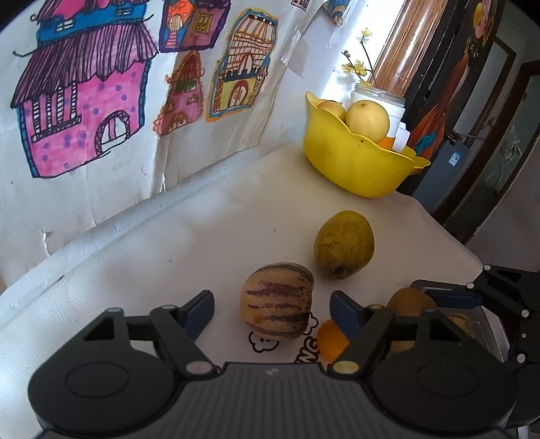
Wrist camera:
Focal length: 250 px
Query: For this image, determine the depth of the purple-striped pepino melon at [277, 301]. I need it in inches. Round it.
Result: It's about 5 in away.
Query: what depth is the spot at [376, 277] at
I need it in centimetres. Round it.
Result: 25 cm, roughly.
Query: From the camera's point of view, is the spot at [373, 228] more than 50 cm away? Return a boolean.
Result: false
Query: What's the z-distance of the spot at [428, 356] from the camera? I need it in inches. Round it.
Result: Estimated at 2 in.
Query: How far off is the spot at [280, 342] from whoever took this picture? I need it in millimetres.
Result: Approximately 159 mm.
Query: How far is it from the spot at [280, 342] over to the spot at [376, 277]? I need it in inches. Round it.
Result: Roughly 5 in.
